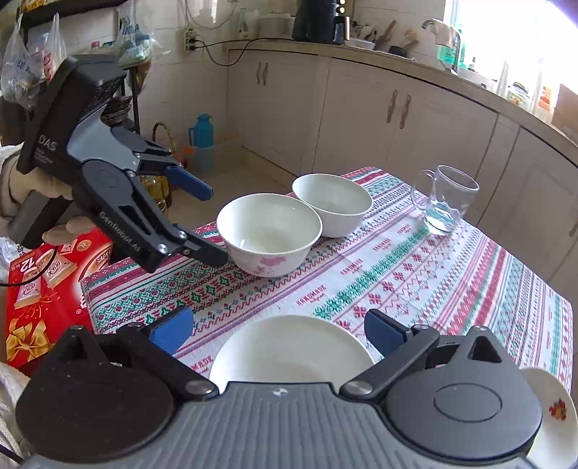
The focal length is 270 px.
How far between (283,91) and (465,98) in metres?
0.92

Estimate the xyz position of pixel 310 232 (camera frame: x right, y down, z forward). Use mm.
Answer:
(34, -18, 299)

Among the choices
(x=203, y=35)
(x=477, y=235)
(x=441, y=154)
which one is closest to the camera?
(x=477, y=235)

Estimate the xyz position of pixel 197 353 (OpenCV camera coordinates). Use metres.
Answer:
(-0.073, 0.093, 0.220)

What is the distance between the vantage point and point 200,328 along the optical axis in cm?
24.1

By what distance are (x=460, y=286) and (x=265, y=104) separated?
1.44 meters

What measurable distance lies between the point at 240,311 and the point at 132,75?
1.28 metres

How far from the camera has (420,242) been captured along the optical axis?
37.6cm

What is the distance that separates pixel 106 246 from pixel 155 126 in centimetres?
117.9

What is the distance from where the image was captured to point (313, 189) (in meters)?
0.39

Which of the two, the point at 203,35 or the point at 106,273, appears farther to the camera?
the point at 203,35

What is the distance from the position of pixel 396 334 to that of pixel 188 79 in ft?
5.85

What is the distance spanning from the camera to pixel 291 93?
4.023 feet

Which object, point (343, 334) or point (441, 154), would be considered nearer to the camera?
point (343, 334)

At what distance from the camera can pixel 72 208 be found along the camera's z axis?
0.18 metres

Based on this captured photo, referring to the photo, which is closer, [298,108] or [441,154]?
[441,154]

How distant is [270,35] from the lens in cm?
121.4

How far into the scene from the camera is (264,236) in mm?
332

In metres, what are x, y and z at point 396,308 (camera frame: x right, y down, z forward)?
(0.130, 0.067, 0.276)

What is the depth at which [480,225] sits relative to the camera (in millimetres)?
794

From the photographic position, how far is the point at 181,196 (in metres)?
1.41

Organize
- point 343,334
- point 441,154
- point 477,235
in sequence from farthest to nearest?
point 441,154 → point 477,235 → point 343,334

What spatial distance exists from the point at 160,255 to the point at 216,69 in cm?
176.1
